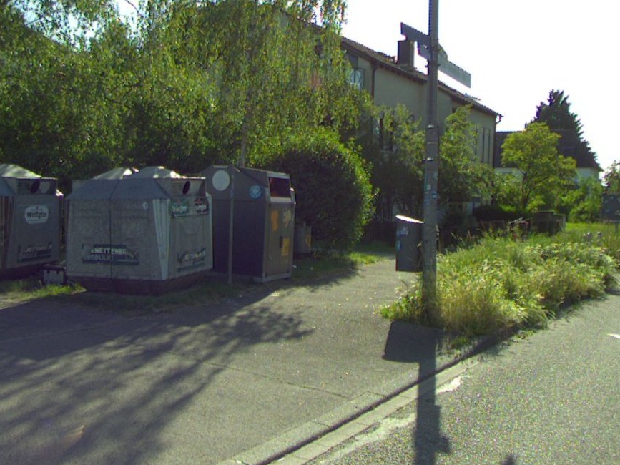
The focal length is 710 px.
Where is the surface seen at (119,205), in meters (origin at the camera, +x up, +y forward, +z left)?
(0.32, 8.55, 2.36)

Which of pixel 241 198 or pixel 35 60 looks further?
pixel 35 60

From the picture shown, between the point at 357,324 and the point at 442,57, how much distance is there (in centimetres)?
362

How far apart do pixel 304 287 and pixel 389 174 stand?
50.6ft

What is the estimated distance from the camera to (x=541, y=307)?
10.1m

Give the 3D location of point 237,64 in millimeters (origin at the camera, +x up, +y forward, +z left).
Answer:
(2980, 13052, 1339)

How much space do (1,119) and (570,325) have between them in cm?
1074

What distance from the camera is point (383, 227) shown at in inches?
1059

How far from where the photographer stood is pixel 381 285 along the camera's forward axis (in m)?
11.8

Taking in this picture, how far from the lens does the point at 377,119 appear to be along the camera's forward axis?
102 ft

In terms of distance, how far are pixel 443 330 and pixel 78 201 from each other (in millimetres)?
4624

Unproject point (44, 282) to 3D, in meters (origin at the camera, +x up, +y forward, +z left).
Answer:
(-0.69, 9.48, 3.70)

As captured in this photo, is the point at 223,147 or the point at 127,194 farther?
the point at 223,147

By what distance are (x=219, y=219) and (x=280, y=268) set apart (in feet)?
3.99

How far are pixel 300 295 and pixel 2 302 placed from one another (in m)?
4.00

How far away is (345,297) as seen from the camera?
1006 centimetres

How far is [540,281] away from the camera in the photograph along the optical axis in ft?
38.3

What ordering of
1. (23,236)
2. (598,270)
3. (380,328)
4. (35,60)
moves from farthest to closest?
(598,270) > (35,60) > (23,236) > (380,328)

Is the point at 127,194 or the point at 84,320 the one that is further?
the point at 127,194

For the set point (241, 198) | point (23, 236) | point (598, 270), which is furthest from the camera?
point (598, 270)

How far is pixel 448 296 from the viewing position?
8.95m

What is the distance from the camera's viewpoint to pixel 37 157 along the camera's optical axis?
13.6 meters

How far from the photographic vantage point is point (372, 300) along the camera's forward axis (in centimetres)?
1001
